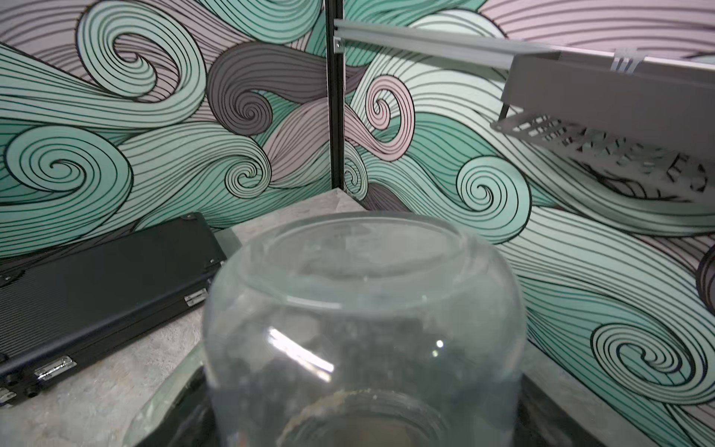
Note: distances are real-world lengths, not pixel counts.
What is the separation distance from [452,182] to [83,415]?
0.64 meters

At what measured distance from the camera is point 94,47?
0.38 meters

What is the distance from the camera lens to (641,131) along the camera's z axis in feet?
0.57

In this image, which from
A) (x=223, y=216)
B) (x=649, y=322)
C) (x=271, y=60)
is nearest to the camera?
(x=649, y=322)

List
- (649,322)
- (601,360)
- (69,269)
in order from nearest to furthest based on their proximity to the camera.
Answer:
(649,322) < (601,360) < (69,269)

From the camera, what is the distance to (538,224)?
39.6 cm

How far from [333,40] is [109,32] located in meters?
0.39

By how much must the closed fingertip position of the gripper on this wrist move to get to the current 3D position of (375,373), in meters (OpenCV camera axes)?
(0.008, 0.058, 0.097)

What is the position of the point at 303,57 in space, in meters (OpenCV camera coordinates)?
(-0.136, -0.343, 0.564)

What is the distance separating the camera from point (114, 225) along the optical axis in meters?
0.50

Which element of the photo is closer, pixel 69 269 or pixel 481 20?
pixel 481 20

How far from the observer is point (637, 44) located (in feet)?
0.84

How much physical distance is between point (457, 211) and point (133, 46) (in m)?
0.62

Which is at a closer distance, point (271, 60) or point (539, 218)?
point (539, 218)

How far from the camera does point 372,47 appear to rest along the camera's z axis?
1.747 ft

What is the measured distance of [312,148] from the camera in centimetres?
69.0

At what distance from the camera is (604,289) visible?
35.3 centimetres

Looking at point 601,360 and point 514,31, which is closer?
point 514,31

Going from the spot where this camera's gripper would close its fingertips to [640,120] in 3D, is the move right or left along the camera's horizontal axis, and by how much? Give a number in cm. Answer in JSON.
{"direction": "right", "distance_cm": 19.0}

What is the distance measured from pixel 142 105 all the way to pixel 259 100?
204 millimetres

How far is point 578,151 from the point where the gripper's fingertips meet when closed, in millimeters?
250

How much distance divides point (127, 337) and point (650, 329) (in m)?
0.74

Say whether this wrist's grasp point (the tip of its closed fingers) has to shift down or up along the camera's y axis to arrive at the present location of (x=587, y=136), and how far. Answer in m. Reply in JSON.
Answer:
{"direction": "up", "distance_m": 0.118}

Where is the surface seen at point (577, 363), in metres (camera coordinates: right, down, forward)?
(0.345, 0.215, 0.405)

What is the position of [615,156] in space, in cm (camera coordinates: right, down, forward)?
(20.0, -4.8, 19.9)

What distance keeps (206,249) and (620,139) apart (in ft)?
1.93

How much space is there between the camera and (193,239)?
1.621 ft
